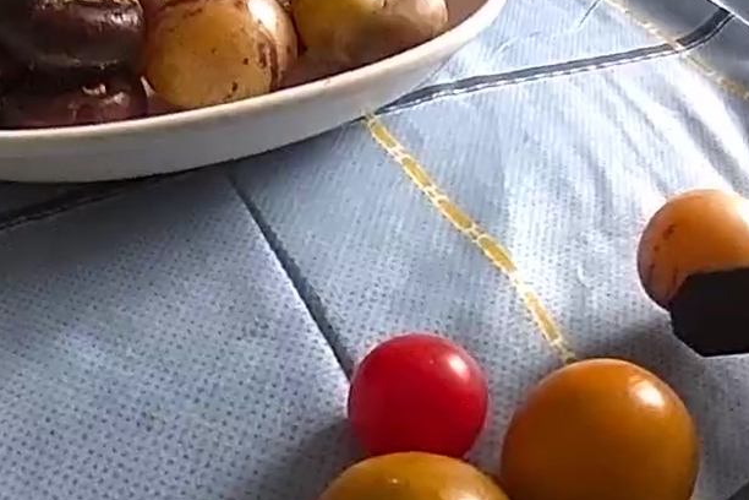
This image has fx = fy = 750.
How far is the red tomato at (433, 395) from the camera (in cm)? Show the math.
Actual size ≈ 2.7 cm
Endpoints: (348, 394), (489, 396)
Size in the image = √((489 − 348)² + (396 − 394)²) = 141 px
Depth = focal length × actual size ÷ size in the image = 750 × 2.7 ÷ 141 = 14.4 cm
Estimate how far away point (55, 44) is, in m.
0.16
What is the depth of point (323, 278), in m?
0.18
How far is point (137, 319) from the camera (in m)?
0.17
